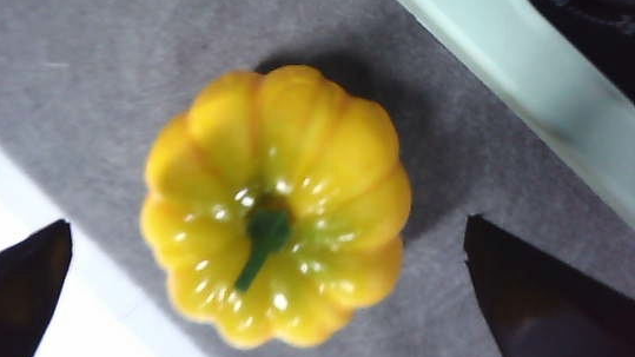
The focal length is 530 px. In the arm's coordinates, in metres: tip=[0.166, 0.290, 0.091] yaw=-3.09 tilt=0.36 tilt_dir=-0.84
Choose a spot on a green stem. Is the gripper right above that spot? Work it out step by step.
Green stem: at (266, 224)
Spot straight below the gripper: (289, 208)
Error right in the image ≈ -0.005 m
Error up in the image ≈ -0.005 m
Image right, in the arm's axes = (cos(yaw), sin(yaw)) = (cos(-3.09), sin(-3.09)) = (-0.999, -0.052)
Image up, in the arm's axes = (-sin(yaw), cos(yaw)) = (0.052, -0.999)
Move = error right · image right + error up · image up = -0.005 · (-0.999, -0.052) + (-0.005) · (0.052, -0.999) = (0.005, 0.005) m
Target = tip + move = (0.166, 0.290) + (0.005, 0.005) = (0.171, 0.295) m
Length of the move = √(0.005² + 0.005²) = 0.007 m
Lined up (within 0.02 m)? 0.007 < 0.02, so yes
